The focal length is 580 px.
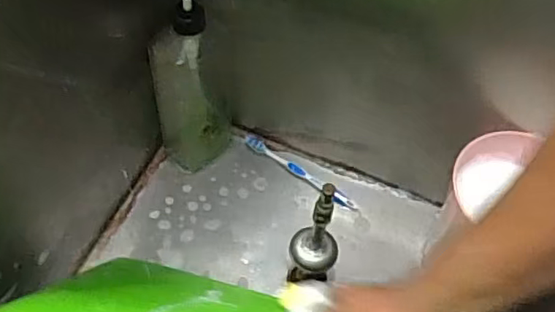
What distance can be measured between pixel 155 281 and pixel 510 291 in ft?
0.99

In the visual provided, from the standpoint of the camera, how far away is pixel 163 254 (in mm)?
740

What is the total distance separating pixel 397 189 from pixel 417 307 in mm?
381

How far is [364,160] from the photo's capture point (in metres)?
0.83

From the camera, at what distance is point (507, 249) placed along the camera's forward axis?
1.288ft

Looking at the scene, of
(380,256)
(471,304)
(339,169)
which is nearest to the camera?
(471,304)

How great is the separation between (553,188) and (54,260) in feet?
2.07

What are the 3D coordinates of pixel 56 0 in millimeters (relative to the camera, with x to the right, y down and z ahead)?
(-242, -171, 639)

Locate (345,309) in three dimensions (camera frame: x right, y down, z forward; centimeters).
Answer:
(5.6, 12.8, 47.9)

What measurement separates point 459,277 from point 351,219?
36.6 centimetres

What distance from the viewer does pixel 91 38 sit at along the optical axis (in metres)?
0.68

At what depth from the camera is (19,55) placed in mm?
869

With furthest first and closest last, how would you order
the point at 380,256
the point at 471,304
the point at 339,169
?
the point at 339,169, the point at 380,256, the point at 471,304

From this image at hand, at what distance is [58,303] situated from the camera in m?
0.42

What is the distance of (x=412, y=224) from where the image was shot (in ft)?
2.59

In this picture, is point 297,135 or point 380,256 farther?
point 297,135

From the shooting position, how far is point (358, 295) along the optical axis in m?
0.48

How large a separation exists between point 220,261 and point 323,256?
159mm

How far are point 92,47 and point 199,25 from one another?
147mm

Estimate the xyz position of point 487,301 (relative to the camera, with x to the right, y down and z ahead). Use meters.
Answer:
(0.154, 0.107, 0.423)

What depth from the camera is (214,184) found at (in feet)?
2.64

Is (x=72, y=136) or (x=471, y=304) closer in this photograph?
(x=471, y=304)
